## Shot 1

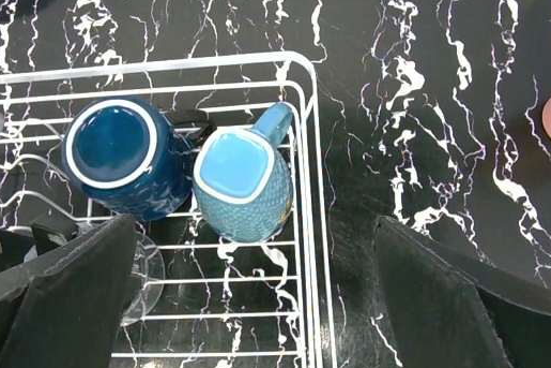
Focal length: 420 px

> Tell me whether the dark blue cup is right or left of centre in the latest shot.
left
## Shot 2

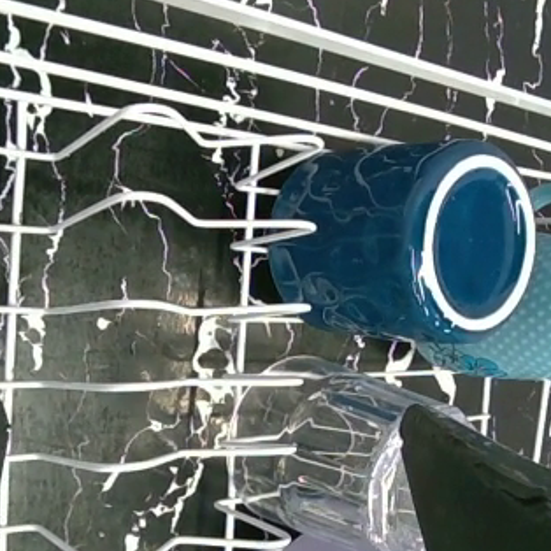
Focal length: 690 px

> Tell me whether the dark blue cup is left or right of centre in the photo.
right
